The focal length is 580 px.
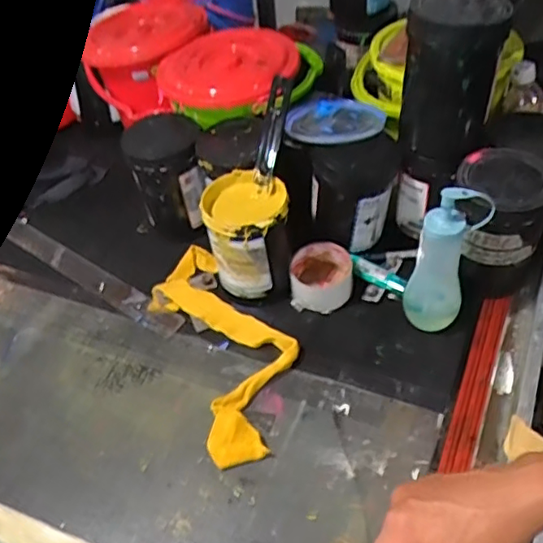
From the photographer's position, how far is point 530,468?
376 mm

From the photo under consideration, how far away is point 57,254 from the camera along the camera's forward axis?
86.0cm

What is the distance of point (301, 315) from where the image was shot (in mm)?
755

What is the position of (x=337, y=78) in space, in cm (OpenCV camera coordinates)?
(10.8, -31.5, 94.6)

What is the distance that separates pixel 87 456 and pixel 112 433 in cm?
3.6

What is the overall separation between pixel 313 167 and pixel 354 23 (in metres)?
0.357

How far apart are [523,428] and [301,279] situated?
316mm

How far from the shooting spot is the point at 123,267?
84.3 cm

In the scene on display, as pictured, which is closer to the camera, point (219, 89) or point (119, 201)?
point (219, 89)

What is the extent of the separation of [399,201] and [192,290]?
30.1 centimetres

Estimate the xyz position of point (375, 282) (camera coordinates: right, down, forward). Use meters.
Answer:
(0.138, 0.014, 0.764)

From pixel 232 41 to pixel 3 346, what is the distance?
0.516 meters

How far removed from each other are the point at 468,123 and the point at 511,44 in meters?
0.178

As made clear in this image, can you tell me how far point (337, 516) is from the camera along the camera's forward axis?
0.586m

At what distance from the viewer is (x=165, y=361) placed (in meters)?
0.728

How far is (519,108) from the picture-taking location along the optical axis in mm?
776

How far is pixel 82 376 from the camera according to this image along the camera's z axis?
72.4 cm

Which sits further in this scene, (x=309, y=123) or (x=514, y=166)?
(x=309, y=123)

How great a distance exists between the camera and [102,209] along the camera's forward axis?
3.043 ft

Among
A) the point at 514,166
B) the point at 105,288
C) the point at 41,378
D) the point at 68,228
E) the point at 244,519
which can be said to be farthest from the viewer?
the point at 68,228

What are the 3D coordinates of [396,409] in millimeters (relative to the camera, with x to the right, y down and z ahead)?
(143, 157, 662)

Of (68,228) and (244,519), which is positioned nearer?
(244,519)

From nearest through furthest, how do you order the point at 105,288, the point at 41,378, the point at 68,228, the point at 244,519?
the point at 244,519, the point at 41,378, the point at 105,288, the point at 68,228
